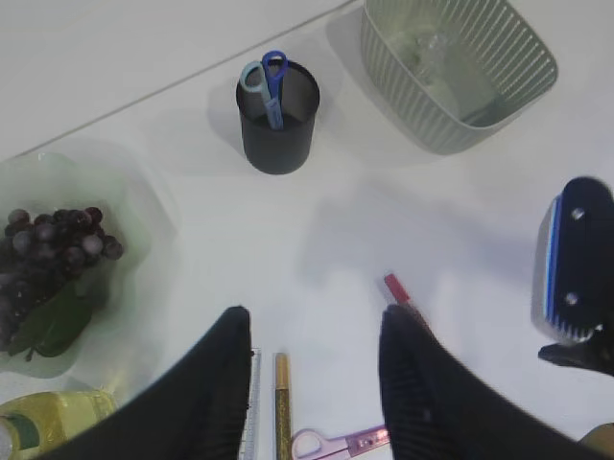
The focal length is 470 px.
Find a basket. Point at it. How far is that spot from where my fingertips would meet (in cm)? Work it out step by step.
Where the fingertips would meet: pixel (316, 338), depth: about 12.0 cm
Basket: pixel (518, 91), depth: about 56.2 cm
Forward = object depth - fingertip depth = 56.2 - 12.0 = 44.2 cm
Right of the fingertips: about 24.6 cm
Down from the fingertips: about -17.7 cm
Total distance = sqrt(forward^2 + right^2 + down^2) = sqrt(44.2^2 + 24.6^2 + (-17.7)^2) = 53.6 cm
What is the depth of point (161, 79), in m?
0.58
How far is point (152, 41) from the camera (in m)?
0.59
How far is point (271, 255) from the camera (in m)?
0.52
